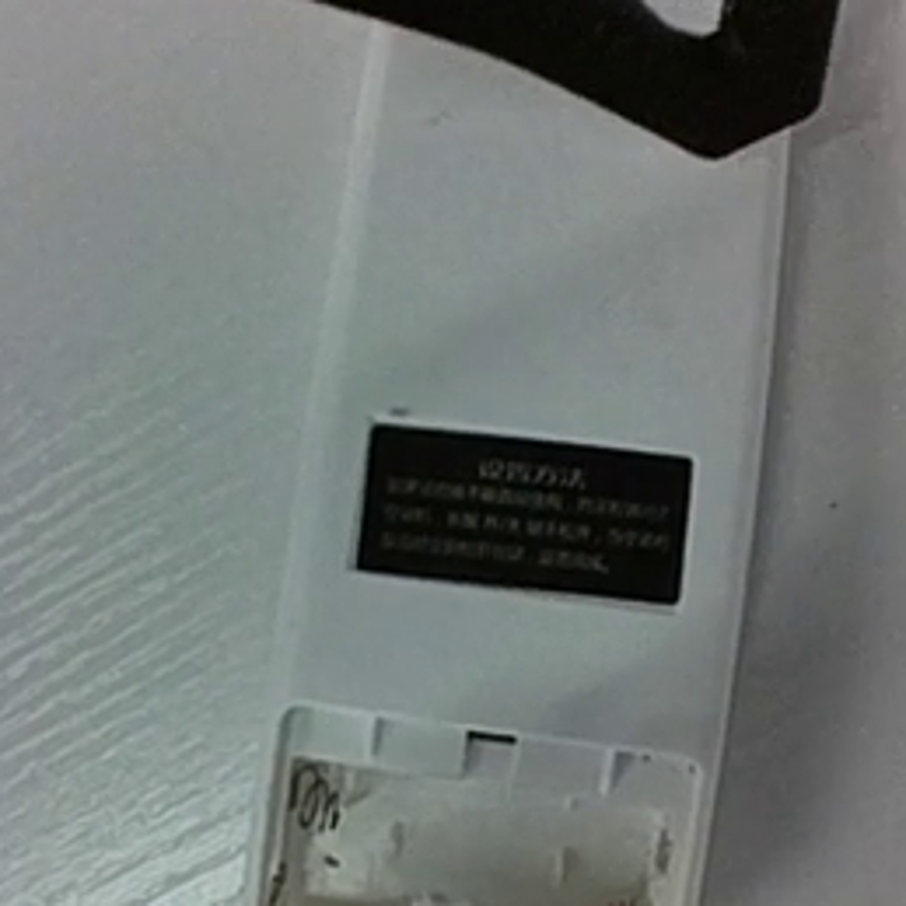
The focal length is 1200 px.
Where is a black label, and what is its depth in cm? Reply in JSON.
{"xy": [456, 508], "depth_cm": 13.7}
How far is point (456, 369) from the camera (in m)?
0.137
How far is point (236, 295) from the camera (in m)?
0.157
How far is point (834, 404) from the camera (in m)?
0.151
